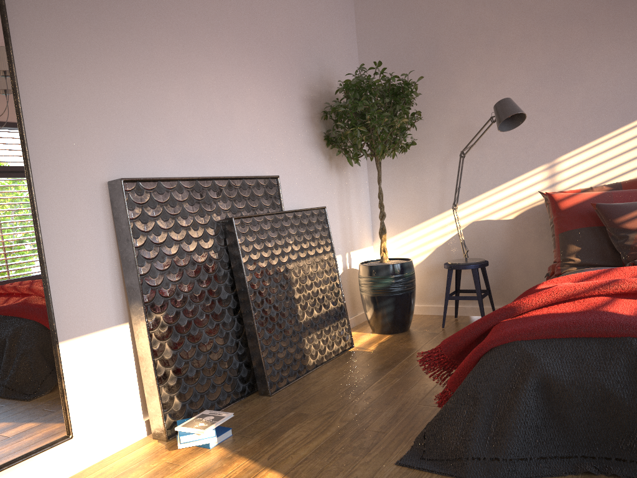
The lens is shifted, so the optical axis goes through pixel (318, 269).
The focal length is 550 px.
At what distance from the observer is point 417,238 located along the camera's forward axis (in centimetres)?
470

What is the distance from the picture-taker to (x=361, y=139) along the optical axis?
13.0 feet

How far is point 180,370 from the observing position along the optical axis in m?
2.72

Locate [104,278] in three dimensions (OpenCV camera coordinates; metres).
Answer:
(-0.97, 0.04, 2.51)

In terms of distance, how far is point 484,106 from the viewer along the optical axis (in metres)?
4.25

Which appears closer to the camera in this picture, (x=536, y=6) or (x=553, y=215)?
(x=553, y=215)

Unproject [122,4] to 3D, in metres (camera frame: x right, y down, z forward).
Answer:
(-0.93, -1.26, 2.62)

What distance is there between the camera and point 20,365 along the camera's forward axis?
7.08 feet

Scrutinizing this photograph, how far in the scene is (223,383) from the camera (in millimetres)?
2970

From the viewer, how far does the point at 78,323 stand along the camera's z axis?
94.2 inches

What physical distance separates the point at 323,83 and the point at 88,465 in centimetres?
310

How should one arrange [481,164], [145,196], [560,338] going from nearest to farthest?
[560,338] → [145,196] → [481,164]

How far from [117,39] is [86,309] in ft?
4.17

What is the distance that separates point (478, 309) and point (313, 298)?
5.35ft

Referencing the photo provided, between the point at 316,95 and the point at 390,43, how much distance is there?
0.94m

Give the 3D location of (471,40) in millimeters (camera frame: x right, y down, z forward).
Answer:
(1177, -1754, 4229)

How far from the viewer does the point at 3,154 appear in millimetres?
2117

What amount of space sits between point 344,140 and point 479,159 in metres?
1.14

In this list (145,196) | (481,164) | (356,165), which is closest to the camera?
(145,196)

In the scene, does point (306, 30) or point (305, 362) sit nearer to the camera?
point (305, 362)

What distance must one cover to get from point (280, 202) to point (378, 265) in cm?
96

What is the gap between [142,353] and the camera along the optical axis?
259 centimetres

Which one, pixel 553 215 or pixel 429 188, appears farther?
pixel 429 188
